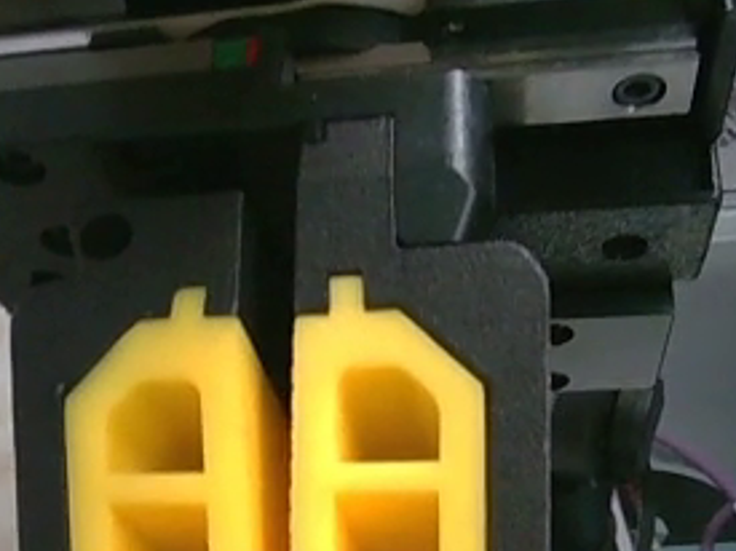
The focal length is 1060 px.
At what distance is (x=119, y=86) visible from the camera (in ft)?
0.402

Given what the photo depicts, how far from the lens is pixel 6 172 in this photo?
0.407 feet

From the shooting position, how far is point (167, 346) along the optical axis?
112 millimetres

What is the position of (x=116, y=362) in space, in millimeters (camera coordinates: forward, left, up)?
(112, 27, -9)

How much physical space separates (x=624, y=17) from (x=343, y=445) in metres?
0.059

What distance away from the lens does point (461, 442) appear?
4.12 inches

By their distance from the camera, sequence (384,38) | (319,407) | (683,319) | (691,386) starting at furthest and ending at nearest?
(683,319)
(691,386)
(384,38)
(319,407)

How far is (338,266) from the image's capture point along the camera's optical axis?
11.1 cm

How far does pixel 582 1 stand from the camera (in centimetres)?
12.4

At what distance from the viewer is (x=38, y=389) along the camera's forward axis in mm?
112

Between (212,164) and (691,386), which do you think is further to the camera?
(691,386)

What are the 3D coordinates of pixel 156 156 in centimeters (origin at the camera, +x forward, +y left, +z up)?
(12.0, 2.4, 1.3)

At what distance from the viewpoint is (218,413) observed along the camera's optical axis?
109mm

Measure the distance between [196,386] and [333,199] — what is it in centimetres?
2.4

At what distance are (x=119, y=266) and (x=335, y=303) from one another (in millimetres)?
25

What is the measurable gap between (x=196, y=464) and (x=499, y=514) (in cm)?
3.8

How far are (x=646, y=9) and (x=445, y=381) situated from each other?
0.050 m

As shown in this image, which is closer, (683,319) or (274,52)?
(274,52)

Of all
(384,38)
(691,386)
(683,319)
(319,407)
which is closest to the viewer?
(319,407)

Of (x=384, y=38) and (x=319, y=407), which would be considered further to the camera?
(x=384, y=38)

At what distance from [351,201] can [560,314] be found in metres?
0.049

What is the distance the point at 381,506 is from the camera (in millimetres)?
106

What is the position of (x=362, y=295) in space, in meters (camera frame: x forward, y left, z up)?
(0.110, 0.001, -0.002)
